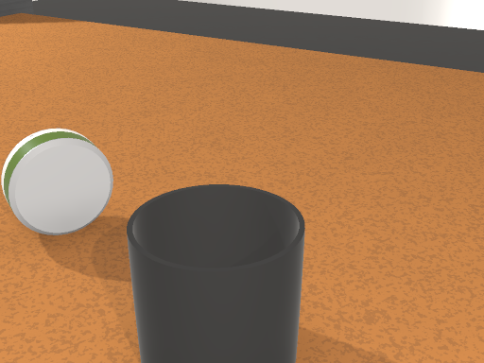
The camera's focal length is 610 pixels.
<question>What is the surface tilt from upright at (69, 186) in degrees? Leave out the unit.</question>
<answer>0</answer>
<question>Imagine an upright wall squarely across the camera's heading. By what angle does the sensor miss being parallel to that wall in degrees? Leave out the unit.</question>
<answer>25</answer>
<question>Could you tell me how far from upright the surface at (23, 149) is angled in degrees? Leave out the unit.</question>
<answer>55</answer>
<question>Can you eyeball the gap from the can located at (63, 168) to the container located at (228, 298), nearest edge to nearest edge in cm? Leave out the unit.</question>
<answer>14.0</answer>
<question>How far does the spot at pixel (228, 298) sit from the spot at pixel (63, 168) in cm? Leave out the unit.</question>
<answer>23.6</answer>
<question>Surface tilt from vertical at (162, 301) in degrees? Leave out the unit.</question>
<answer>0</answer>
